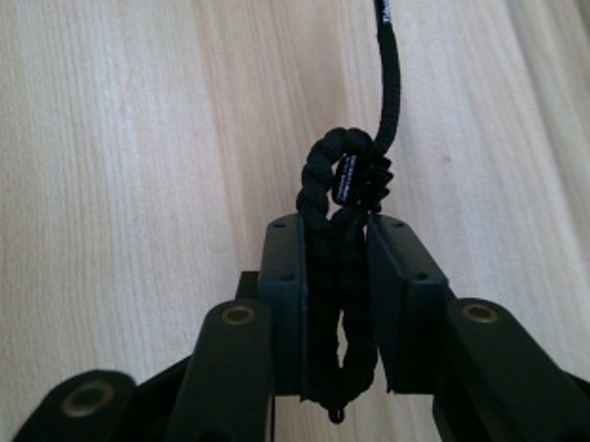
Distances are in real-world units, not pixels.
The spot at pixel (103, 283) and the spot at pixel (469, 349) sit about 114 mm from each other.
The spot at pixel (105, 50) and the spot at pixel (374, 391) sit about 147 mm from each other.
The spot at pixel (118, 16) and the spot at pixel (71, 344) sit about 113 mm from each other.
From the viewpoint of this photo, the spot at pixel (374, 391) is 132 mm away.
